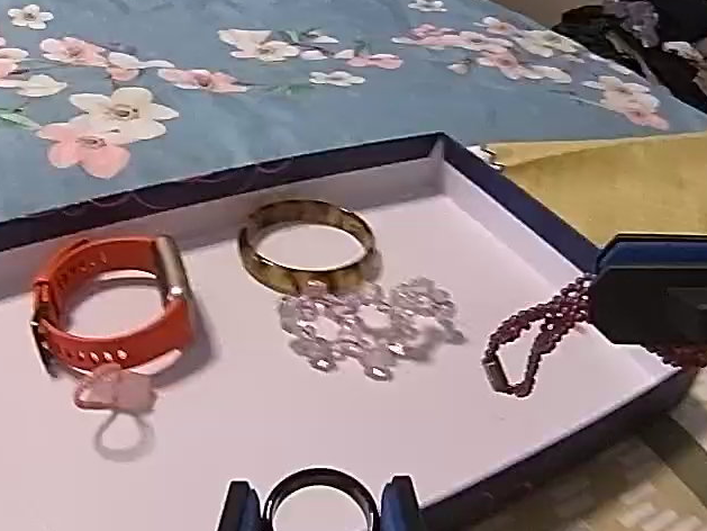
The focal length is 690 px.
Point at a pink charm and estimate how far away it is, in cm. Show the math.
Pixel: (112, 388)
Endpoints: (80, 385), (155, 394)
Apparent span = sqrt((155 - 80)**2 + (394 - 385)**2) = 76 px
Actual span ~ 2.7 cm
Depth = focal length * actual span / apparent span = 690 * 2.7 / 76 = 24.5 cm
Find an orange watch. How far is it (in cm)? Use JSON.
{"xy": [81, 262], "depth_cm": 27.8}
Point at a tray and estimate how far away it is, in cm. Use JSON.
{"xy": [0, 515], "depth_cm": 19.8}
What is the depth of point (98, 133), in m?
0.520
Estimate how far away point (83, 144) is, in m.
0.495
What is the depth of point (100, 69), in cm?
63.4
